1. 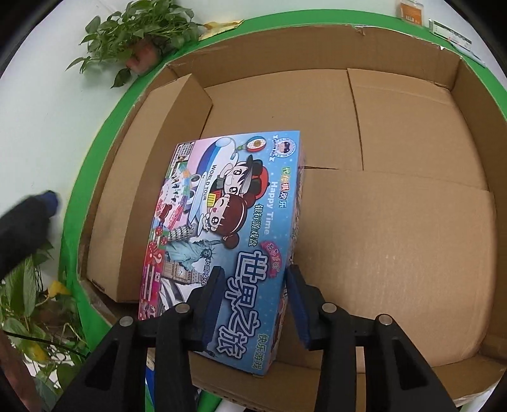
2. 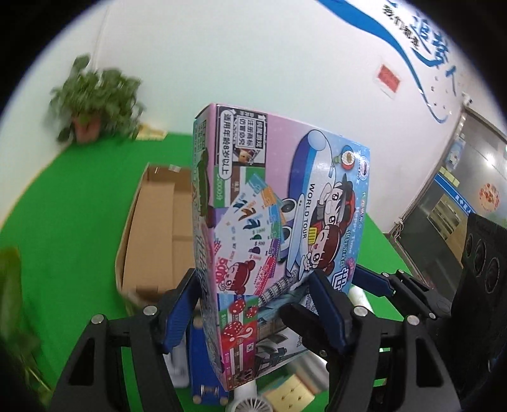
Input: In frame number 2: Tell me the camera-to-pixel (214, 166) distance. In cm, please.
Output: 6.9 cm or so.
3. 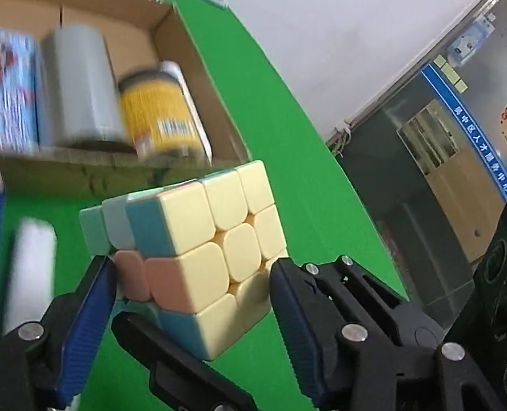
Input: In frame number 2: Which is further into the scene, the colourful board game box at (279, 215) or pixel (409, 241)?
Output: Pixel (409, 241) is further away.
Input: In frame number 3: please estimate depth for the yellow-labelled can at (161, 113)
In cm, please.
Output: Looks like 31.7 cm.
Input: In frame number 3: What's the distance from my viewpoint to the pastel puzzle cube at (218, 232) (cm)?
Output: Somewhere near 11.2 cm.
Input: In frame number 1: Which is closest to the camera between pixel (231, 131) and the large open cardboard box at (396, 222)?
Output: The large open cardboard box at (396, 222) is nearer.
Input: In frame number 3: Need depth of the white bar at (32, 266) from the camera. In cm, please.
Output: 21.3 cm from the camera.
